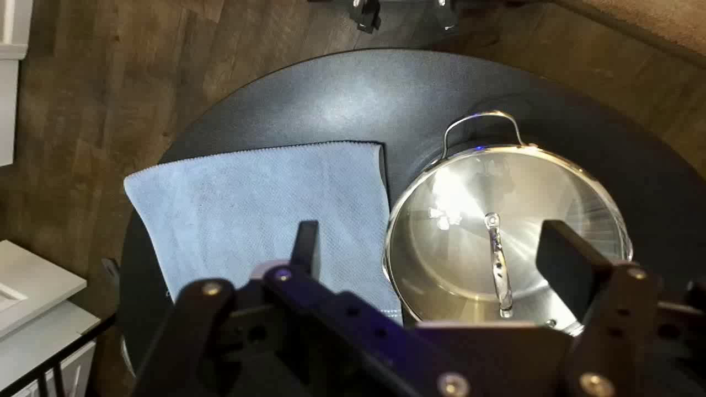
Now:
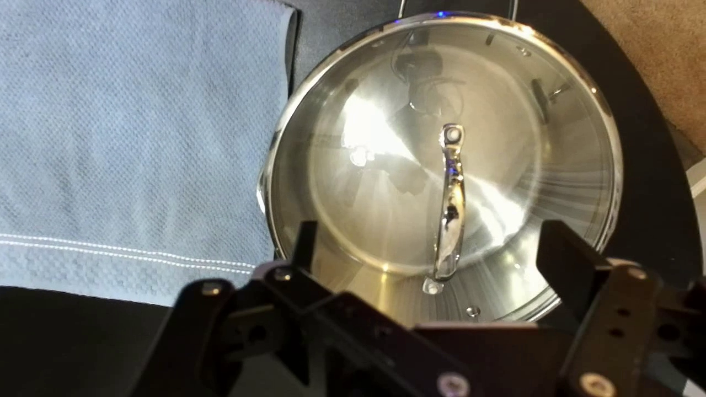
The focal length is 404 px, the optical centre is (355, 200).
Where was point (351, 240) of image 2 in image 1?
[450, 282]
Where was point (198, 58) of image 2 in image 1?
[328, 186]
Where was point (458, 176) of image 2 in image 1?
[497, 243]
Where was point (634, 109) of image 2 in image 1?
[645, 150]
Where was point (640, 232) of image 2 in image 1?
[685, 239]
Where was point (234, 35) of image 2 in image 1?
[347, 167]
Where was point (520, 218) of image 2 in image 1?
hidden
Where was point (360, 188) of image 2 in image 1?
[450, 245]
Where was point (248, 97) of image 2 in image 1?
[362, 202]
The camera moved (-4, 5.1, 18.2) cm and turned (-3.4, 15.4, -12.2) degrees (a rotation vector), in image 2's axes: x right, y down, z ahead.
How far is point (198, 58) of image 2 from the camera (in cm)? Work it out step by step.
In image 1: (328, 186)
Lens distortion: small
With the camera's turn undone = (328, 186) rotated by (3.4, -15.4, 12.2) degrees = (221, 143)
Disparity in y = 143 - 58 = 85 px
Pixels from centre = 143 - 200 = -57 px
Depth = (focal length · move down - pixels from centre · move ahead) / disparity = (404 · 5.1 - (-57) · 18.2) / 85 = (2060.4 - (-1037.4)) / 85 = 3097.8 / 85 = 36.4 cm
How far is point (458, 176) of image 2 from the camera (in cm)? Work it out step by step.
In image 1: (497, 243)
Lens distortion: small
With the camera's turn undone = (497, 243) rotated by (3.4, -15.4, 12.2) degrees = (374, 234)
Disparity in x = 374 - 458 = -84 px
Pixels from centre = 374 - 355 = 19 px
Depth = (focal length · move right - pixels from centre · move ahead) / disparity = (404 · (-4) - 19 · 18.2) / (-84) = (-1616 - 345.8) / (-84) = -1961.8 / (-84) = 23.4 cm
